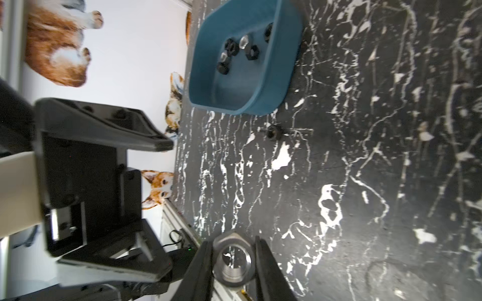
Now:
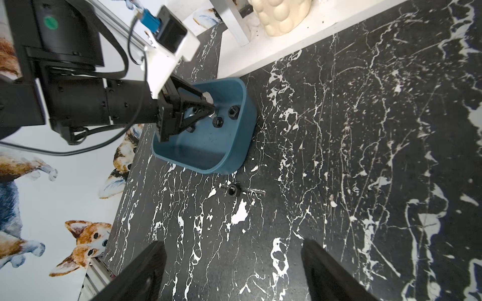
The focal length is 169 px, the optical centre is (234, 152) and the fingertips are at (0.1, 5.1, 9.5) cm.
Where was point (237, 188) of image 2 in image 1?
[278, 129]
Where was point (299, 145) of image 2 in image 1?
[370, 54]
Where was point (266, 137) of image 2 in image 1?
[316, 56]
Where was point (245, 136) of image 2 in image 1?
[283, 60]
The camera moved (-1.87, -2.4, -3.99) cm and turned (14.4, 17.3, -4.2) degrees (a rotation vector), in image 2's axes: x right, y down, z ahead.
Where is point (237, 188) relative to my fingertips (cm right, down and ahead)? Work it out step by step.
Match in image 1: (278, 129)
Lens distortion: small, but non-square pixels can throw off triangulation
Depth by eye ≈ 28.9 cm
Right of the camera ≈ 0.6 cm
Down from the camera ≈ 5.7 cm
Offset = (right, down, depth) - fingertips = (0.6, 5.7, 28.9) - (0.1, 5.1, 9.5) = (0.5, 0.6, 19.4) cm
Between the fingers? no
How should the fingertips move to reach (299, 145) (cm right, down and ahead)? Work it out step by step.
Match in image 1: (370, 54)
Lens distortion: small, but non-square pixels can throw off triangulation
Depth by eye ≈ 25.9 cm
Right of the camera ≈ 10.1 cm
Down from the camera ≈ -1.0 cm
Offset = (right, down, depth) - fingertips = (10.1, -1.0, 25.9) - (0.1, 5.1, 9.5) = (10.0, -6.1, 16.4) cm
Between the fingers? no
